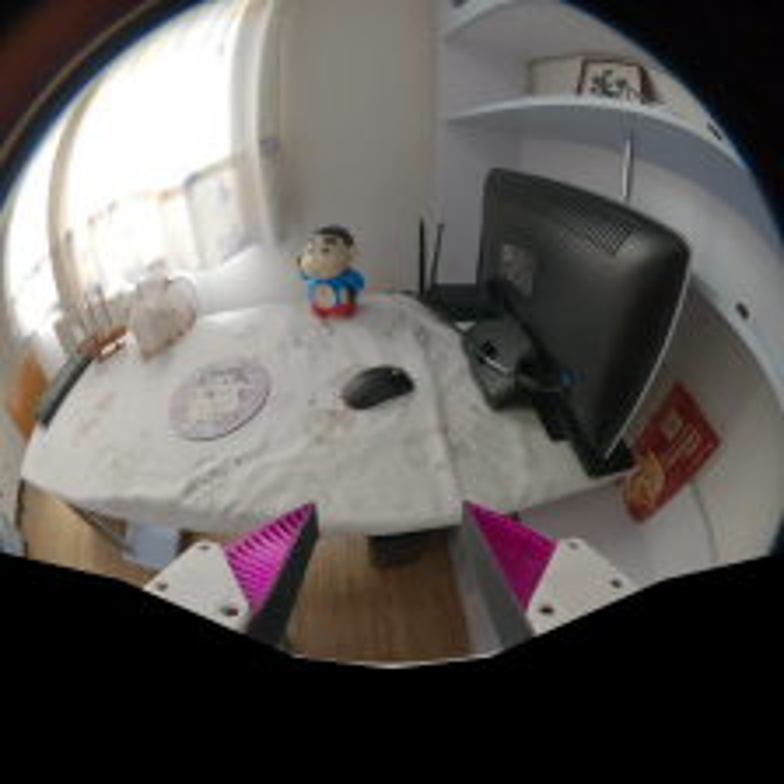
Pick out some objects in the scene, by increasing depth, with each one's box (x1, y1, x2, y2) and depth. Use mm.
1. black computer monitor: [469, 168, 690, 476], 292 mm
2. black computer mouse: [343, 368, 413, 410], 518 mm
3. round mouse pad: [168, 357, 270, 441], 531 mm
4. cartoon boy figurine: [298, 224, 364, 318], 601 mm

